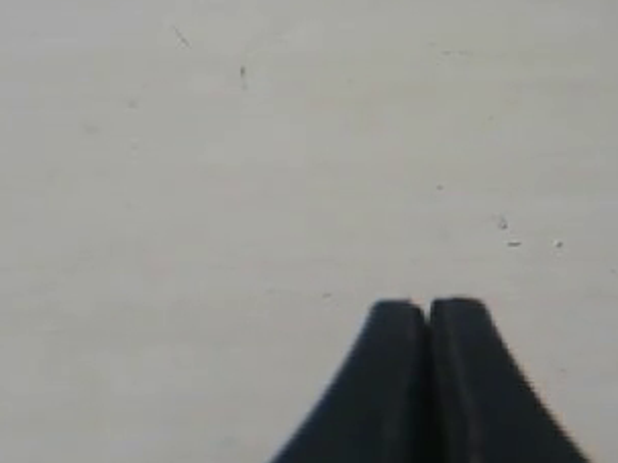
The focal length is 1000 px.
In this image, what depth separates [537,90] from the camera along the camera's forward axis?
48.5 centimetres

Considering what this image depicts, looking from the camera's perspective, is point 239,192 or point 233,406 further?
point 239,192

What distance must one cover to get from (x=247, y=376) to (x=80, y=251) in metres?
0.103

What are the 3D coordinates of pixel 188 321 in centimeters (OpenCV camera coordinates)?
(-4.4, 3.2, 38.8)

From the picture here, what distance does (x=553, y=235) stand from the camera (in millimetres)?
401

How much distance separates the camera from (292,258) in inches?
16.08

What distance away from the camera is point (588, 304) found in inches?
14.56

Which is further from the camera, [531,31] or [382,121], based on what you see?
[531,31]

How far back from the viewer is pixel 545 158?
44.1 cm

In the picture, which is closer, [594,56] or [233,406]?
[233,406]

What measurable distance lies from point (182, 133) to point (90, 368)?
0.146 m

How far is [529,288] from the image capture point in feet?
1.247

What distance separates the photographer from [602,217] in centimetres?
40.6

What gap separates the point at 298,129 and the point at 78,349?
0.152 m

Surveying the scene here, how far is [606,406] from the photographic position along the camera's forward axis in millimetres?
334

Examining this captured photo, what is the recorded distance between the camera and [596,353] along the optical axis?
35.2 cm

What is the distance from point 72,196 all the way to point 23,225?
0.93 inches

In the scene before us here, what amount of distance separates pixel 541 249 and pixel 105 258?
0.574 ft

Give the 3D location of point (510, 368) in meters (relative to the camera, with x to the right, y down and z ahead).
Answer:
(0.019, 0.013, 0.098)

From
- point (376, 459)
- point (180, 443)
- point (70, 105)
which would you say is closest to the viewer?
point (376, 459)

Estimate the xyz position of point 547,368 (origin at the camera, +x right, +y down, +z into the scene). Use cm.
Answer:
(8.3, 4.7, 35.0)

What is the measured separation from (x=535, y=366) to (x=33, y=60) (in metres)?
0.337

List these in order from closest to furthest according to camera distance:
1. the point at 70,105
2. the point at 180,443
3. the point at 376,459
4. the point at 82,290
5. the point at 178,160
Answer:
the point at 376,459
the point at 180,443
the point at 82,290
the point at 178,160
the point at 70,105
